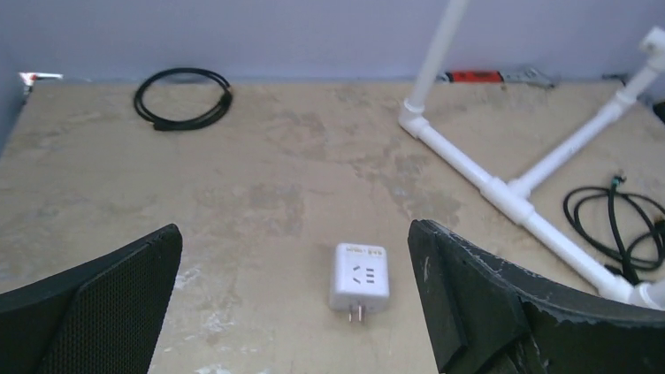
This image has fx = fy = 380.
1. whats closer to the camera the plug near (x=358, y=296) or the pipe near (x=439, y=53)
the plug
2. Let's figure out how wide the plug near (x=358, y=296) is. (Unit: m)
0.059 m
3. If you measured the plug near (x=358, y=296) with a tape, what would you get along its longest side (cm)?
8.5 cm
